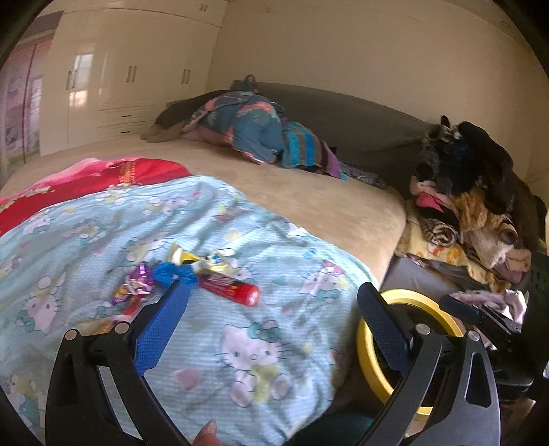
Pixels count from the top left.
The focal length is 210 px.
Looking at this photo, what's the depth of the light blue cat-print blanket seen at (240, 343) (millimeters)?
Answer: I'd say 237 millimeters.
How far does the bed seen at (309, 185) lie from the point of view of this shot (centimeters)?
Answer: Approximately 92.7 centimeters.
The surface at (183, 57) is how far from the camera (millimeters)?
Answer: About 1953 millimeters from the camera.
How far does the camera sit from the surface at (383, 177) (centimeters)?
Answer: Roughly 137.7 centimeters.
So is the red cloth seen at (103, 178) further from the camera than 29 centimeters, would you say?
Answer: Yes
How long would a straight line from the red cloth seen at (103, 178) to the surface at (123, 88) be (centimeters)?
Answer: Around 220.2 centimeters, point to point.
